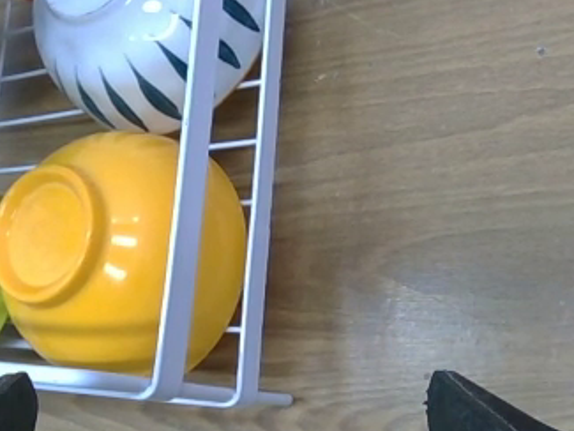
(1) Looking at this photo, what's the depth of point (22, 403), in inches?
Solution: It's about 5.4 inches away.
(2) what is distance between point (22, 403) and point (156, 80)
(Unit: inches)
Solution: They're about 6.7 inches apart.
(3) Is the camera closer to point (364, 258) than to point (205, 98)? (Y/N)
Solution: N.
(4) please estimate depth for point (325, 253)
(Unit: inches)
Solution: 12.4 inches, roughly.
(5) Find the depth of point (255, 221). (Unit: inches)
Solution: 10.7 inches.
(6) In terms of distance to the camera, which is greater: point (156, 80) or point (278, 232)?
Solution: I think point (278, 232).
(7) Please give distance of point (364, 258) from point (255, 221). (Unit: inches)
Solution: My estimate is 2.4 inches.
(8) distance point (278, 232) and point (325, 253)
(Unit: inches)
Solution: Approximately 1.1 inches.
